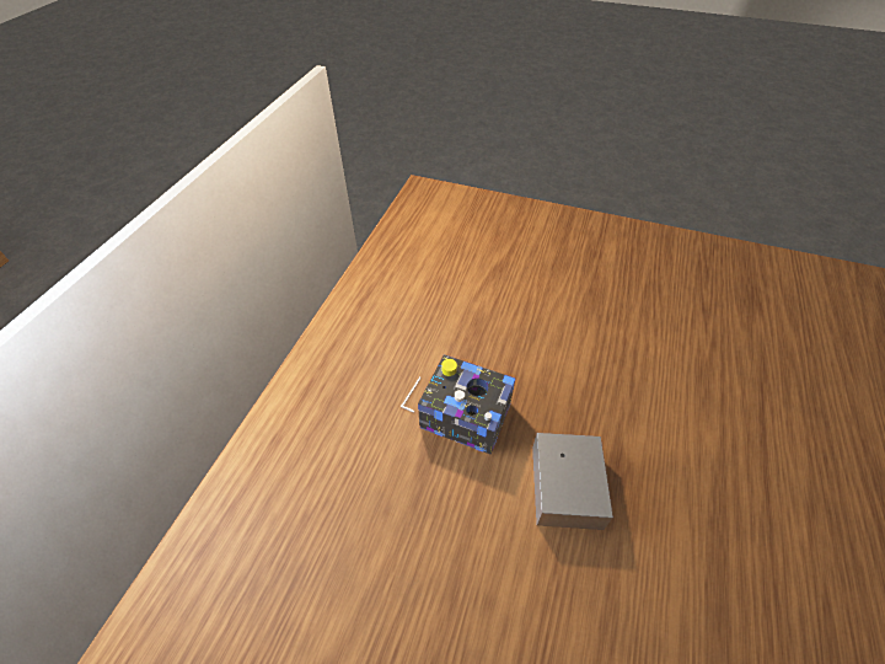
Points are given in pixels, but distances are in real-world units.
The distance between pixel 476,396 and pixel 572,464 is 0.157 metres.
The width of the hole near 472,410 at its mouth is 0.017 metres.
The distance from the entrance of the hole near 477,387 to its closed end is 0.024 metres.
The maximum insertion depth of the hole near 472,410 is 0.018 metres.
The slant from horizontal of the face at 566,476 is 0 deg.
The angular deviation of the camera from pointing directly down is 40 deg.
